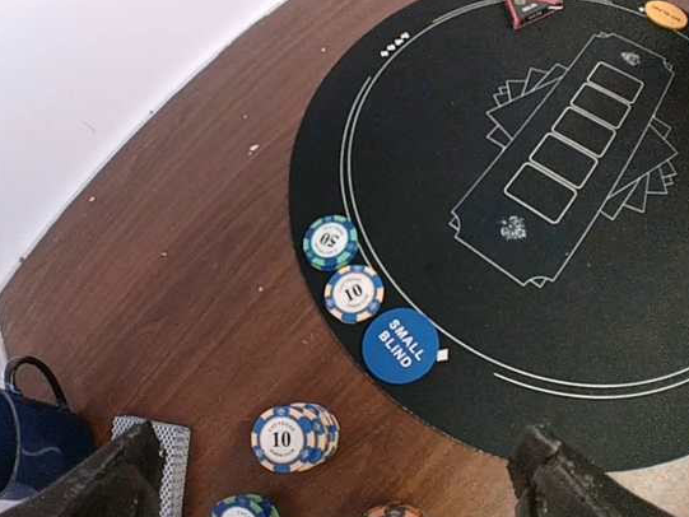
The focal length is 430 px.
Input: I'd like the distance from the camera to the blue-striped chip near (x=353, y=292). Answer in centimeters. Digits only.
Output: 28.4
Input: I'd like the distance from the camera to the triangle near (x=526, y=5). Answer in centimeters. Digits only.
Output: 36.4
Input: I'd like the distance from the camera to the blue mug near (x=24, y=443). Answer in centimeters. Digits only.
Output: 22.5
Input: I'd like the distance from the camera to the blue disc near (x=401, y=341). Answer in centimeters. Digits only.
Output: 26.1
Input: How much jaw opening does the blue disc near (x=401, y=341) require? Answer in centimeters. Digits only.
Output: 4.9
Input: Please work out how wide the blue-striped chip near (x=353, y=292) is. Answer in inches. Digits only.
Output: 1.6
